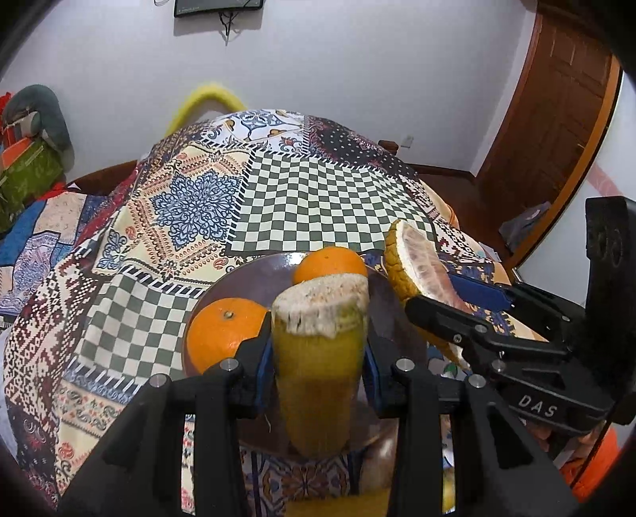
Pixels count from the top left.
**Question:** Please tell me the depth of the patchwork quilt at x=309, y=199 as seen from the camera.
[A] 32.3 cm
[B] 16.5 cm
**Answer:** A

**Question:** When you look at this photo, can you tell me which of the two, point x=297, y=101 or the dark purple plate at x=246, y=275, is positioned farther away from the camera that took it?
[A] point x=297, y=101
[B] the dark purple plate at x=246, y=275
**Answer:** A

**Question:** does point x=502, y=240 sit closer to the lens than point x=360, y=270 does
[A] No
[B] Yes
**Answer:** A

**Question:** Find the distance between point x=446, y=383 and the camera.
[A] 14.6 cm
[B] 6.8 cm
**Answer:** B

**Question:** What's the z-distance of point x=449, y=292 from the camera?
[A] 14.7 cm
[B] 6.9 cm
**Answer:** A

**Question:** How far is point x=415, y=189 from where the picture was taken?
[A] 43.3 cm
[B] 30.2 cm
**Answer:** A

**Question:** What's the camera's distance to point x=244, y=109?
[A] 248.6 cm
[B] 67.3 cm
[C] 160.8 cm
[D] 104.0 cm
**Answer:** D

